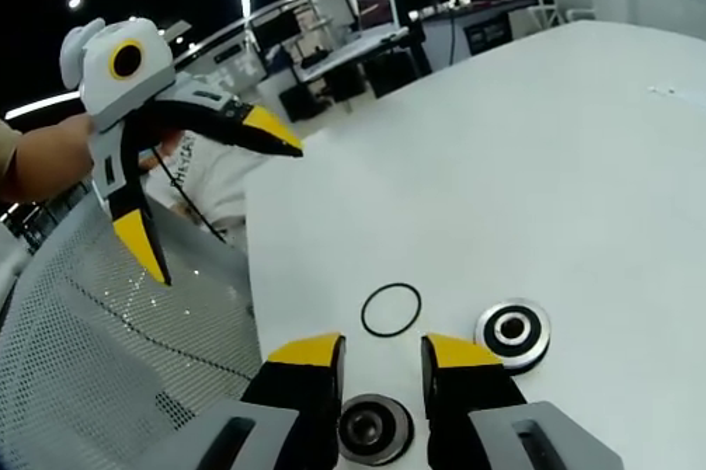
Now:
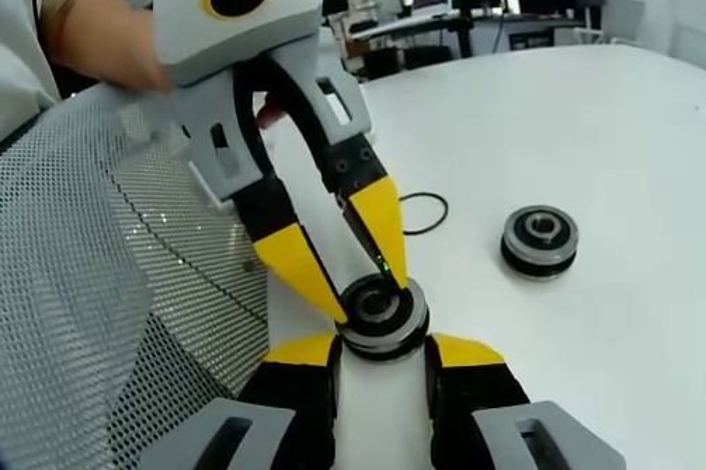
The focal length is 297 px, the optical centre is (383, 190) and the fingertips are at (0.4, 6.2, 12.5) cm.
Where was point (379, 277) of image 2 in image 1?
[361, 400]
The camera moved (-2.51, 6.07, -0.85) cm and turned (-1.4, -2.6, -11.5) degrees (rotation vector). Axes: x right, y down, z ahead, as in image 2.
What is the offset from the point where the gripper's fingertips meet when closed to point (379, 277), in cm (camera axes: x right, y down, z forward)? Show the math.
In image 1: (361, 400)
Lens distortion: too large to triangulate
Depth ≈ 13.8 cm
Right of the camera = (x − centre x) × depth / focal length = (379 − 383) × 13.8 / 297 = -0.2 cm
Down from the camera = (y − centre y) × depth / focal length = (277 − 190) × 13.8 / 297 = 4.0 cm
Offset = (right, down, depth) − fingertips = (-0.2, 4.0, 13.8) − (0.4, 6.2, 12.5) = (-0.6, -2.2, 1.3) cm
Between the fingers? no
